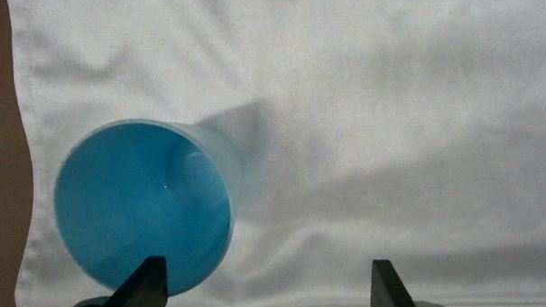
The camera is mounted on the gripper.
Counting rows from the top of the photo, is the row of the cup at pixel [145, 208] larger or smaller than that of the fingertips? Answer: smaller
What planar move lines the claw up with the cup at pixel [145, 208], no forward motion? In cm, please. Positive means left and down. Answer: [+7.3, -2.2]
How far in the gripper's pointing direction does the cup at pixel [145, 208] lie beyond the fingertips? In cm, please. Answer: 3.6
